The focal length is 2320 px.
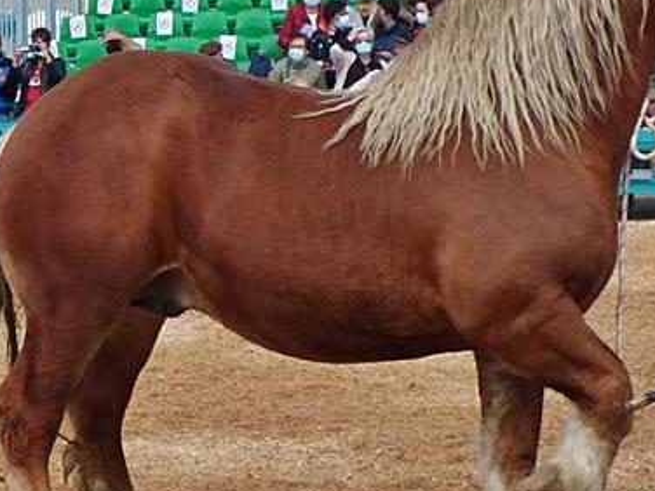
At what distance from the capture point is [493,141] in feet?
21.8

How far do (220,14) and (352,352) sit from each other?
19394 mm

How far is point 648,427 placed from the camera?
10095 mm

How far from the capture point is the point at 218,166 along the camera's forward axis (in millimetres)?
6862

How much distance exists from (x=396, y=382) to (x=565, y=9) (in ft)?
16.7

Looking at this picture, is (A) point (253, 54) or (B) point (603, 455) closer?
(B) point (603, 455)

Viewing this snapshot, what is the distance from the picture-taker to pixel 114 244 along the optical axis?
684cm

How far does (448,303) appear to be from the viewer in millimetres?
6572

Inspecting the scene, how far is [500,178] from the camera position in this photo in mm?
6615

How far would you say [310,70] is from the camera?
69.0ft

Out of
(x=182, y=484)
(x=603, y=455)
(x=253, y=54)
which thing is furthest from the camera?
(x=253, y=54)

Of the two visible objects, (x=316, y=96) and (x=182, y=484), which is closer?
(x=316, y=96)

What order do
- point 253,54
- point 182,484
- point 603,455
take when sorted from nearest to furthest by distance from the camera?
point 603,455 → point 182,484 → point 253,54

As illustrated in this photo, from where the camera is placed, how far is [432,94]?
676cm

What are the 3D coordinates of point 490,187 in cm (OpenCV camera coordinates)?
(45, -16, 660)

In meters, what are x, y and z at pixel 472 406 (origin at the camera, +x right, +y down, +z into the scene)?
(0.67, 0.75, 10.84)

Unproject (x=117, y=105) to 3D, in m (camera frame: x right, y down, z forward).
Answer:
(-0.63, -0.42, 6.96)

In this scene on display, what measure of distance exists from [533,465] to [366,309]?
29.7 inches

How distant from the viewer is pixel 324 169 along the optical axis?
6763 millimetres

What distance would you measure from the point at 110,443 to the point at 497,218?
5.50 feet

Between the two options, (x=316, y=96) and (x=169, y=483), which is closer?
(x=316, y=96)

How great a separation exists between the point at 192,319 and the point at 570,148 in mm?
7769

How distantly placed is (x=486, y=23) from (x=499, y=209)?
613mm
